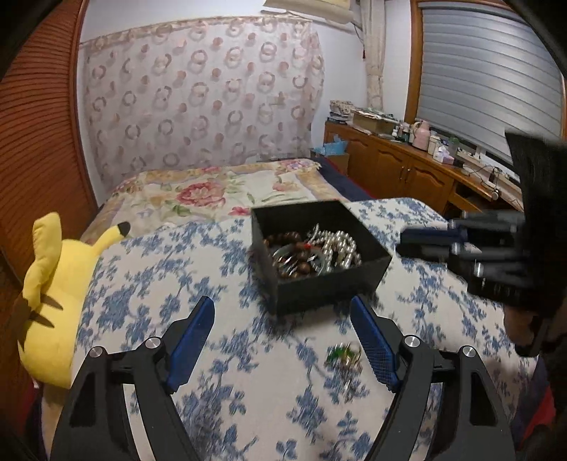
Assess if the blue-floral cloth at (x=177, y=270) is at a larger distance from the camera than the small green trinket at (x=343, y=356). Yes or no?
yes

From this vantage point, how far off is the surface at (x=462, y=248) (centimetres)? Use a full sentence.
The surface at (x=462, y=248) lies at roughly 11.5cm from the camera.

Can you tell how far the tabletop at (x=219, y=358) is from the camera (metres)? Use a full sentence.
The camera is separated from the tabletop at (x=219, y=358) by 0.175m.

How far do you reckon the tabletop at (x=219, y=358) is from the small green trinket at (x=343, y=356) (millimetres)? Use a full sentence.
The 3D distance between the tabletop at (x=219, y=358) and the small green trinket at (x=343, y=356) comes to 114mm.

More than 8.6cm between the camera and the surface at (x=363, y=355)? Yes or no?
yes

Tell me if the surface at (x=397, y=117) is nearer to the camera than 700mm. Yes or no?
no

